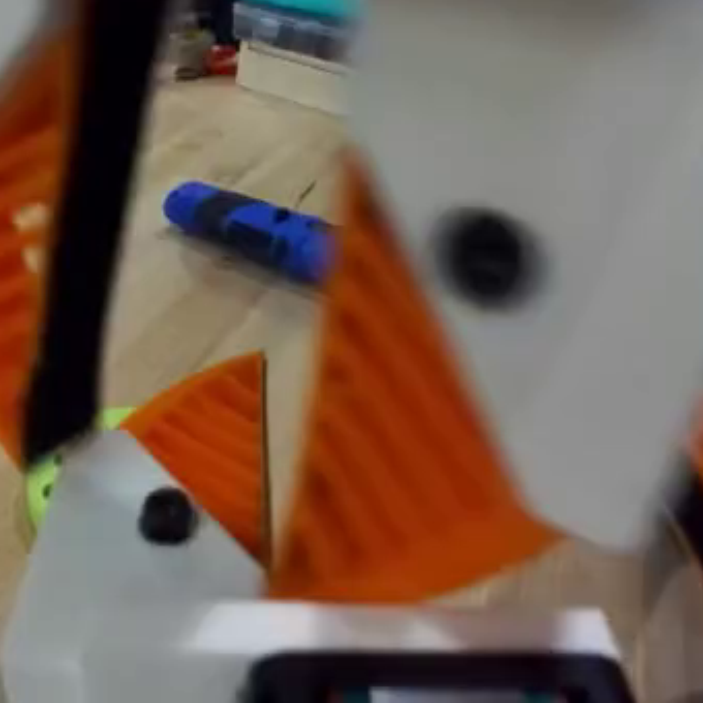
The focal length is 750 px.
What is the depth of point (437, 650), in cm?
8.2
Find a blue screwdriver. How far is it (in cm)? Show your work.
Pixel: (251, 230)
Edge pixels: (238, 257), (256, 199)
Size in the image = √((256 - 238)² + (257 - 199)²) = 61 px
Real size ≈ 4.4 cm
Distance = focal length · real size / size in the image = 750 · 4.4 / 61 = 54.1 cm
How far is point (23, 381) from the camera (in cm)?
10.1
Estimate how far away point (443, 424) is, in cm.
7.7
